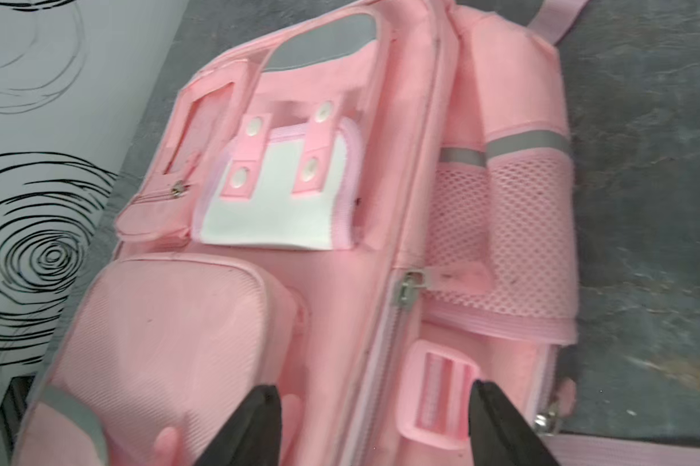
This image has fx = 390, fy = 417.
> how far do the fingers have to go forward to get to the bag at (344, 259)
0.085 metres.
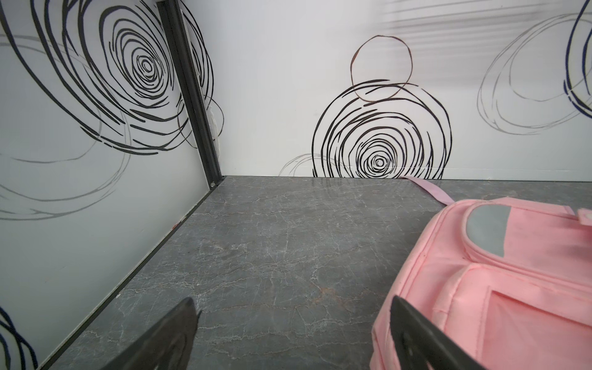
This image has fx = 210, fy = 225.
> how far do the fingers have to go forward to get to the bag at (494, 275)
0.050 metres.
